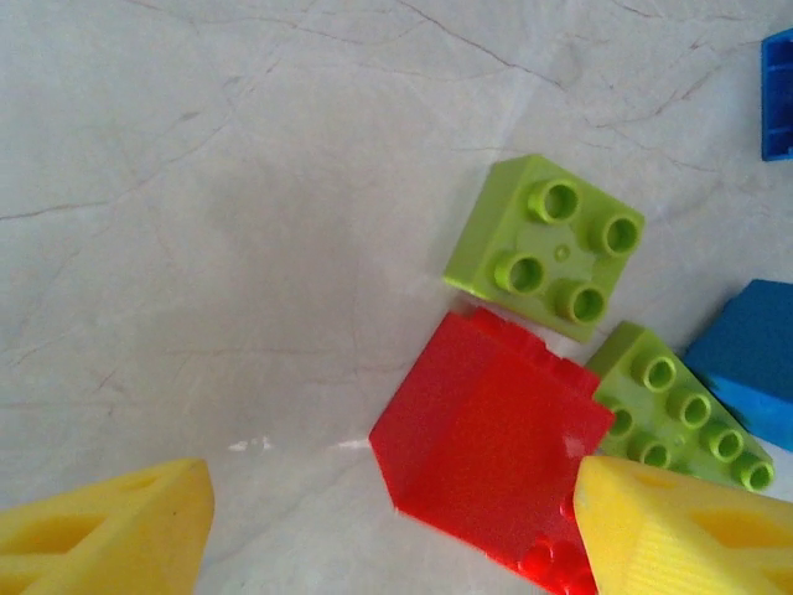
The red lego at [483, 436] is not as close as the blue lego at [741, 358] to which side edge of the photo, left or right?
Right.
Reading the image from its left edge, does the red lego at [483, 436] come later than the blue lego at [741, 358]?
No.
